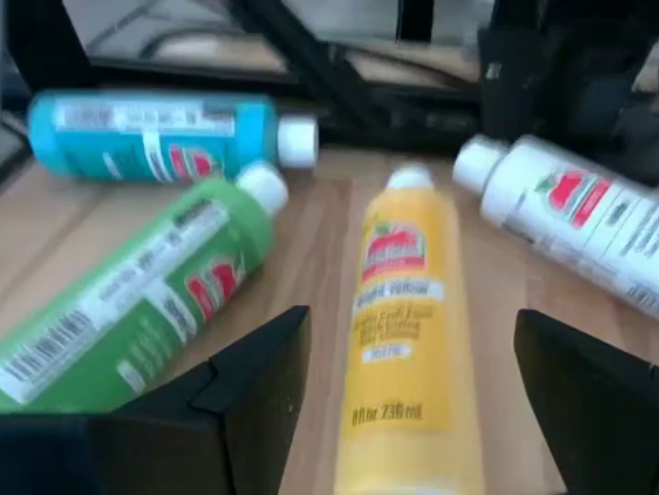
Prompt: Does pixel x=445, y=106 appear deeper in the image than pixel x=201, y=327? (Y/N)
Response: Y

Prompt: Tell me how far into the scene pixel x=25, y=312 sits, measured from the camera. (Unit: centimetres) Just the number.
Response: 23.3

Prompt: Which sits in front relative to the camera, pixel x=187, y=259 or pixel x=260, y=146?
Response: pixel x=187, y=259

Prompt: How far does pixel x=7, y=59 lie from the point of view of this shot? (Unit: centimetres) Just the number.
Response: 29.7

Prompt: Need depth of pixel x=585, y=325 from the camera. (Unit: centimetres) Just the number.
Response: 20.9

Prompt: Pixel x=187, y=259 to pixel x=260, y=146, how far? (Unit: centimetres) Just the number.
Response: 9.2

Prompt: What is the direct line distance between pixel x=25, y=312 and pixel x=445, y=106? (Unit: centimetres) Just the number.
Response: 28.4

